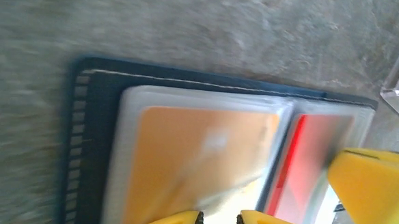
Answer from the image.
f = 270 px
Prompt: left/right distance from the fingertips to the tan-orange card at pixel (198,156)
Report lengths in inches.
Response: left by 0.3 inches

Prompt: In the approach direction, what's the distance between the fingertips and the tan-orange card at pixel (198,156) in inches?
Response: 0.2 inches

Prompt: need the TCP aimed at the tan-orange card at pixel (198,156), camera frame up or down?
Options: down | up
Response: up

